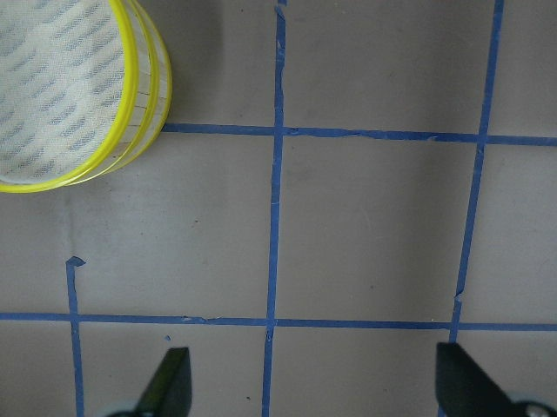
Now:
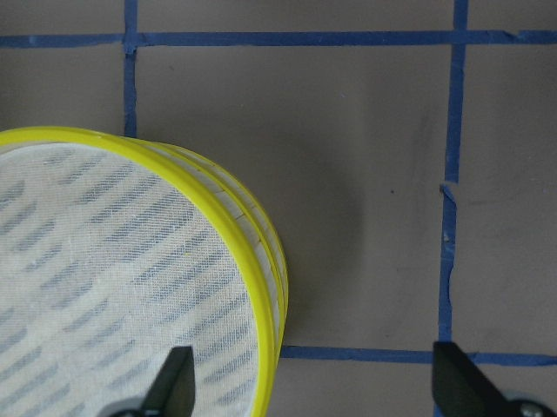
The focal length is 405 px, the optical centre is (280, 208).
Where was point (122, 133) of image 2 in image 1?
out of view
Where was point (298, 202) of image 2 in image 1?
[177, 16]
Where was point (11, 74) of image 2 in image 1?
out of view
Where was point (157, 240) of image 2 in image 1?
[66, 8]
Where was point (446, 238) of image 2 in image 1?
[279, 45]
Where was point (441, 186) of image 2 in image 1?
[275, 7]
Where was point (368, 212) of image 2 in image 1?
[226, 25]
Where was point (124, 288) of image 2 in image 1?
[47, 42]
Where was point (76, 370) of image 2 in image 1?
[17, 98]
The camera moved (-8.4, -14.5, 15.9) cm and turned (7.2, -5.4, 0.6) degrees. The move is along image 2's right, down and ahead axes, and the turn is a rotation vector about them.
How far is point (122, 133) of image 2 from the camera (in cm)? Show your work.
Same point in image 1: out of view, so can't triangulate
Depth by eye ≈ 31.1 cm
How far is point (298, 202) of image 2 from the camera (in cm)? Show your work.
Same point in image 1: (177, 16)
Lens distortion: small
Corrected for the turn = (177, 16) rotated by (-7.2, 5.4, -0.6) degrees = (219, 79)
Parallax in y = 79 - 202 = -123 px
Pixels from centre = 79 - 208 = -129 px
Depth = (focal length × move down - pixels from centre × move ahead) / parallax = (405 × (-14.5) - (-129) × 15.9) / (-123) = (-5872.5 - (-2051.1)) / (-123) = -3821.4 / (-123) = 31.1 cm
